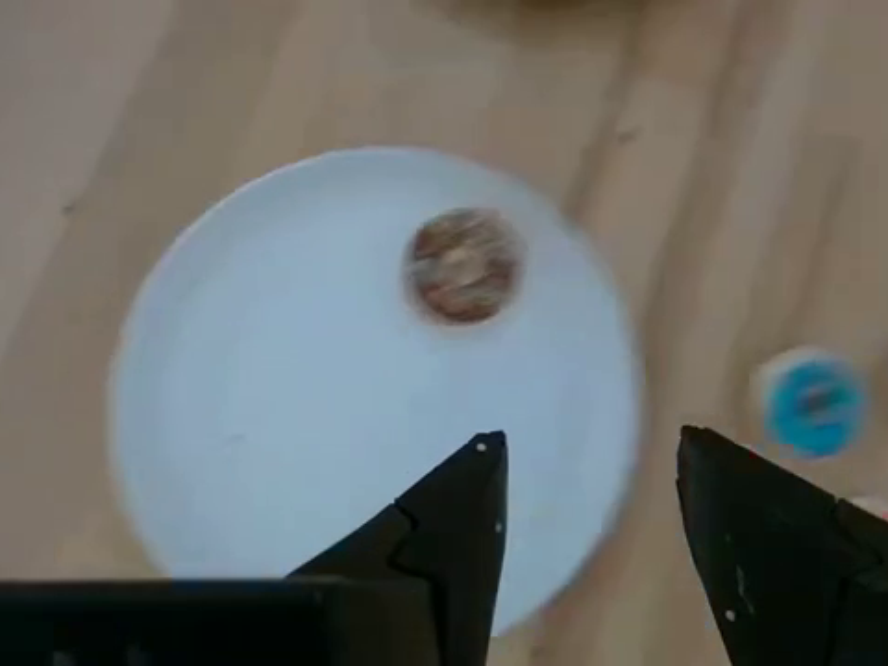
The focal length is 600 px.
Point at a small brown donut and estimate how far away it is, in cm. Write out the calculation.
Location: (463, 267)
Edge pixels: (406, 266), (520, 266)
Span in pixels = 520 − 406 = 114 px
Actual span ≈ 4.7 cm
Distance = focal length × actual span ÷ span in pixels = 600 × 4.7 ÷ 114 = 24.7 cm
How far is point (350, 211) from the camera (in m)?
0.24
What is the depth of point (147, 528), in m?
0.22
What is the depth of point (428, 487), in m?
0.08
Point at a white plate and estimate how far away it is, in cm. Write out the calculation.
Location: (295, 394)
Edge pixels: (123, 332), (637, 421)
Span in pixels = √((637 − 123)² + (421 − 332)²) = 522 px
Actual span ≈ 20.4 cm
Distance = focal length × actual span ÷ span in pixels = 600 × 20.4 ÷ 522 = 23.4 cm
